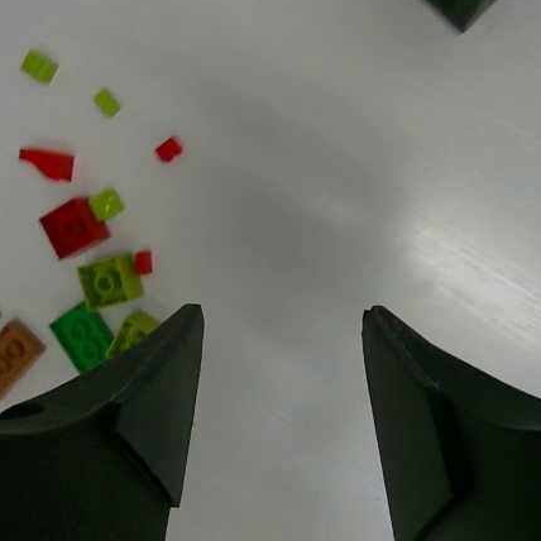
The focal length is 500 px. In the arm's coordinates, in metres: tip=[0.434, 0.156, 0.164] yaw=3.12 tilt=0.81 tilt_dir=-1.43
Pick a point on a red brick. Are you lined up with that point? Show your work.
Red brick: at (73, 226)
Going straight down, the gripper lands at: (329, 259)
Gap right in the picture: about -0.168 m
Gap up in the picture: about 0.022 m
Picture right, in the arm's axes = (cos(yaw), sin(yaw)) = (cos(3.12), sin(3.12)) = (-1.000, 0.022)
Picture up, in the arm's axes = (-sin(yaw), cos(yaw)) = (-0.022, -1.000)
Move = gap right * picture right + gap up * picture up = -0.168 * (-1.000, 0.022) + 0.022 * (-0.022, -1.000) = (0.168, -0.026) m
Target = tip + move = (0.434, 0.156) + (0.168, -0.026) = (0.602, 0.130) m
Distance to move = sqrt(0.168^2 + (-0.026)^2) = 0.170 m
Lined up (within 0.02 m)? 0.170 >= 0.02, so no
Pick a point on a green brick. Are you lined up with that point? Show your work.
Green brick: at (81, 335)
Going straight down, the gripper lands at: (329, 259)
Gap right in the picture: about -0.174 m
Gap up in the picture: about -0.055 m
Picture right, in the arm's axes = (cos(yaw), sin(yaw)) = (cos(3.12), sin(3.12)) = (-1.000, 0.022)
Picture up, in the arm's axes = (-sin(yaw), cos(yaw)) = (-0.022, -1.000)
Move = gap right * picture right + gap up * picture up = -0.174 * (-1.000, 0.022) + (-0.055) * (-0.022, -1.000) = (0.175, 0.051) m
Target = tip + move = (0.434, 0.156) + (0.175, 0.051) = (0.609, 0.207) m
Distance to move = sqrt(0.175^2 + 0.051^2) = 0.182 m
Lined up (within 0.02 m)? 0.182 >= 0.02, so no
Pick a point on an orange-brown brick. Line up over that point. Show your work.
Orange-brown brick: at (3, 363)
Going straight down, the gripper lands at: (329, 259)
Gap right in the picture: about -0.234 m
Gap up in the picture: about -0.077 m
Picture right, in the arm's axes = (cos(yaw), sin(yaw)) = (cos(3.12), sin(3.12)) = (-1.000, 0.022)
Picture up, in the arm's axes = (-sin(yaw), cos(yaw)) = (-0.022, -1.000)
Move = gap right * picture right + gap up * picture up = -0.234 * (-1.000, 0.022) + (-0.077) * (-0.022, -1.000) = (0.236, 0.072) m
Target = tip + move = (0.434, 0.156) + (0.236, 0.072) = (0.670, 0.228) m
Distance to move = sqrt(0.236^2 + 0.072^2) = 0.247 m
Lined up to begin with (within 0.02 m)? 0.247 >= 0.02, so no
